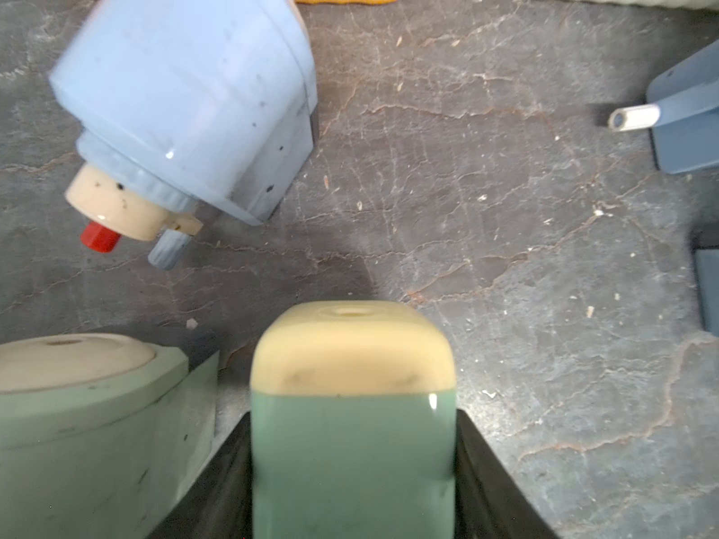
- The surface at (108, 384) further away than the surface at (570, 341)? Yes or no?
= no
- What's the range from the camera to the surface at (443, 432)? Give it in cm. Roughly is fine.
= 8
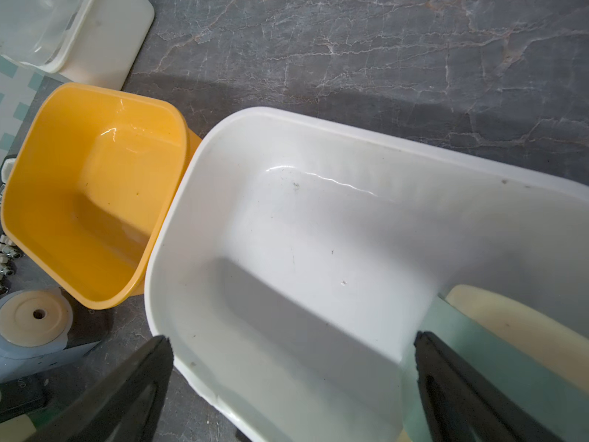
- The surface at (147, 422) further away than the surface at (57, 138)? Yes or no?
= no
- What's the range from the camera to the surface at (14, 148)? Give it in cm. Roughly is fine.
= 42
